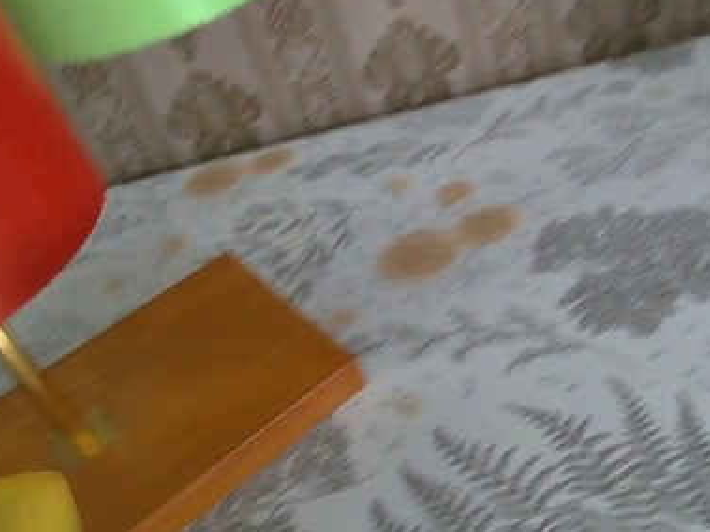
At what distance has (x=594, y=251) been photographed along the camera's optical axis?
0.34 m

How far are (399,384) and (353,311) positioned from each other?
0.06 m

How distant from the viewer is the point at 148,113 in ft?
1.71

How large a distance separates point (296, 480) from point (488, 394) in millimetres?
84

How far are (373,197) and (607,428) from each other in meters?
0.21

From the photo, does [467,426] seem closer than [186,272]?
Yes

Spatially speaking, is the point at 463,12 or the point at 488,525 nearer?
the point at 488,525

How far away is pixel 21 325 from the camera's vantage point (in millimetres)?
433

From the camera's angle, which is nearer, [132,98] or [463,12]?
[463,12]

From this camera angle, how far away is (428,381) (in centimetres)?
31.4

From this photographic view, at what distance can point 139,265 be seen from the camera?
0.45m

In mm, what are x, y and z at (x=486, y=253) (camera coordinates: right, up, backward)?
(66, 6, -364)

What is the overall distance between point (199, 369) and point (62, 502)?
0.24m

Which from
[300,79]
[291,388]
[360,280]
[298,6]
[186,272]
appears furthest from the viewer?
[300,79]

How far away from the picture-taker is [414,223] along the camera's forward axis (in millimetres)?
400

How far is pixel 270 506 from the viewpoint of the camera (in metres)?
0.29

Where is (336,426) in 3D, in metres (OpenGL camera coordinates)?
(-0.007, -0.067, -0.310)

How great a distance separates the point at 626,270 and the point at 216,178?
0.28 m

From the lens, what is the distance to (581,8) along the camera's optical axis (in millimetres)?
473

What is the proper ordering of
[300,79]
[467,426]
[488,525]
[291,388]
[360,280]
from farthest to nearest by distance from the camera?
1. [300,79]
2. [360,280]
3. [291,388]
4. [467,426]
5. [488,525]

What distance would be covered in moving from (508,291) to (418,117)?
19.1 cm

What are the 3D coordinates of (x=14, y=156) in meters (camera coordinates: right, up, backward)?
(-0.061, 0.020, -0.137)

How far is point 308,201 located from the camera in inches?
17.61
